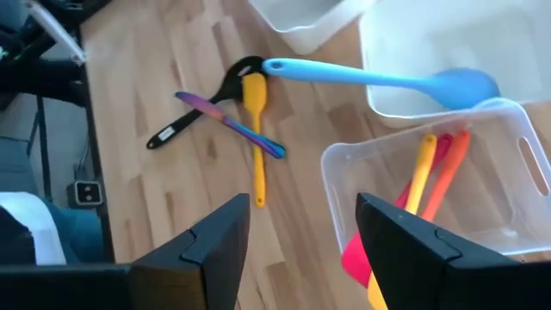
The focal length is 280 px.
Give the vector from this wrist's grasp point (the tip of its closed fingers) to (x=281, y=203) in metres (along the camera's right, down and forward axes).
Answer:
(-0.010, 0.052, 0.297)

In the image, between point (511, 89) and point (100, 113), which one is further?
point (100, 113)

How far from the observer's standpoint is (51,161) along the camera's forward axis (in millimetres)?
1983

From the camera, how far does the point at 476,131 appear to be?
0.329m

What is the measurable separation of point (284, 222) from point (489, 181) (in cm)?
25.7

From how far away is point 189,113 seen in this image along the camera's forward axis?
1.560 ft

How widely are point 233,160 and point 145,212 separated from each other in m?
0.197

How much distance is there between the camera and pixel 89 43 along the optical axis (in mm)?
639

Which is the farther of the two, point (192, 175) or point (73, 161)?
point (73, 161)

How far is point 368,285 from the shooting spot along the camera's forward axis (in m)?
0.267

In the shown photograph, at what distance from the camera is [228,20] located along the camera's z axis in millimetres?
501

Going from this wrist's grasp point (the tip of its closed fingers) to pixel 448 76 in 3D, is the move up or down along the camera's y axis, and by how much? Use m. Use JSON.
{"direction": "up", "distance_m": 0.106}

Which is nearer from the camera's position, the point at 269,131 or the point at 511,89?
the point at 511,89

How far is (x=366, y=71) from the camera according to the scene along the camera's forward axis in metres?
0.297

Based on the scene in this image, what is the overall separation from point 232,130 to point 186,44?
21.0 centimetres

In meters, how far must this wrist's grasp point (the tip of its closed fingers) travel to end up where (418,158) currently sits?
0.259

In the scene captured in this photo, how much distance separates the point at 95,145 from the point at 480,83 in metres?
0.662

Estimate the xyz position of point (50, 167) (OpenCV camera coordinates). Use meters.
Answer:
(-1.650, 0.087, 1.976)

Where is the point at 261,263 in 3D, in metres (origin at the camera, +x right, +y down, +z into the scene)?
(-0.028, 0.156, 0.401)

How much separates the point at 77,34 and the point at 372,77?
706 mm

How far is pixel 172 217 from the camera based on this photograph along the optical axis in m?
0.471

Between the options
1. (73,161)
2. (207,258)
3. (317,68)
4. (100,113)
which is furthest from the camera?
(73,161)

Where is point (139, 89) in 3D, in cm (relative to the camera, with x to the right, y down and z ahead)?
(-28.0, -13.1, 55.2)

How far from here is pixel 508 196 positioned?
1.015 feet

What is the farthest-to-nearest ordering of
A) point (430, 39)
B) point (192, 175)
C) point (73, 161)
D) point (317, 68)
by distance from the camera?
1. point (73, 161)
2. point (192, 175)
3. point (430, 39)
4. point (317, 68)

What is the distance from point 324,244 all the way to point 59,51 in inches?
32.47

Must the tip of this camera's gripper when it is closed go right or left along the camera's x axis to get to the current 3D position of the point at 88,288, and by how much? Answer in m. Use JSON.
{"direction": "left", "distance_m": 0.035}
